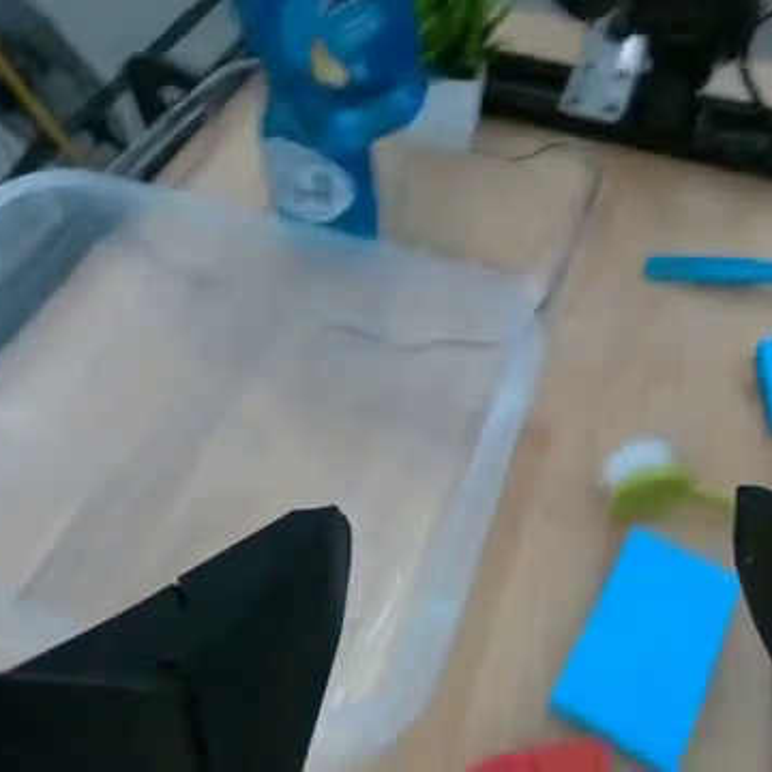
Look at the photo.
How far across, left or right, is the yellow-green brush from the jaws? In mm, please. 82 to the right
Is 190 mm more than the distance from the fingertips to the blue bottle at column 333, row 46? no
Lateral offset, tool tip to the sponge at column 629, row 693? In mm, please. 63 to the right
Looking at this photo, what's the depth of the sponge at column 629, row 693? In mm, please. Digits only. 322
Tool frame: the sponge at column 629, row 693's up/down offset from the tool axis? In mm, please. 186 down
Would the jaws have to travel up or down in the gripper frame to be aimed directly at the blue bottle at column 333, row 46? up
